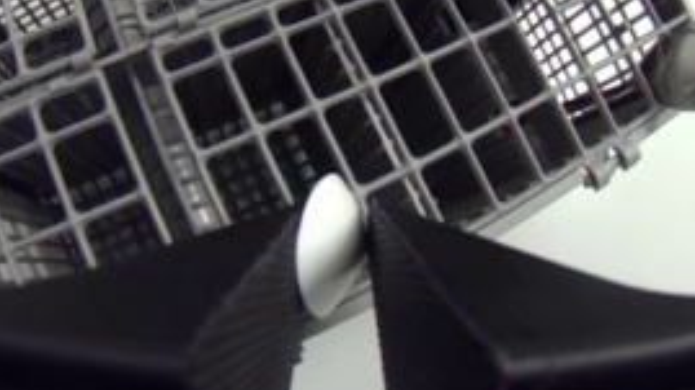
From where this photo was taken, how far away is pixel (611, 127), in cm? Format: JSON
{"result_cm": 14.6}
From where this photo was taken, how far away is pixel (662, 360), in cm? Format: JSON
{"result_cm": 4.3}
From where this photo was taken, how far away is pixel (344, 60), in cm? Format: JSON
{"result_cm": 13.5}
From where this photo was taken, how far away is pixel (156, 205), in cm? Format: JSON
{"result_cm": 12.5}
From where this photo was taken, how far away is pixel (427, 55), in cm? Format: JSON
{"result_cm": 13.6}
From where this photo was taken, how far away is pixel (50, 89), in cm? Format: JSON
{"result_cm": 11.6}
